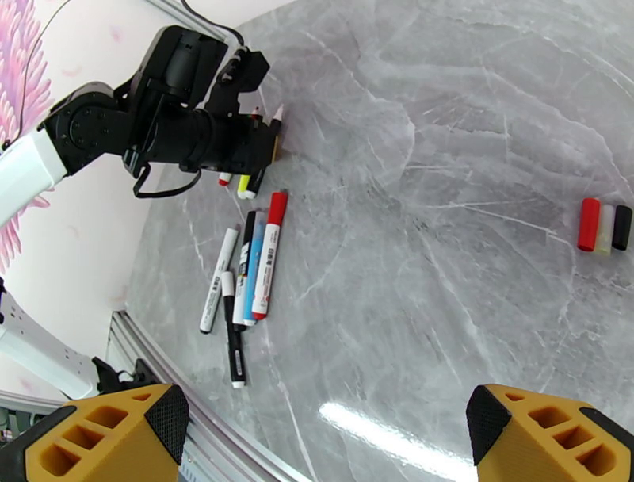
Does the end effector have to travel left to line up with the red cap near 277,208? Yes.
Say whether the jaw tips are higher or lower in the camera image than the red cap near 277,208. Lower.
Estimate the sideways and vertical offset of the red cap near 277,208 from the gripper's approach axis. 0.056 metres left; 0.054 metres down.
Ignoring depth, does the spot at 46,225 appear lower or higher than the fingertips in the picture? Higher.
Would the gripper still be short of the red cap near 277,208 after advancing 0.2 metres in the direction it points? Yes.
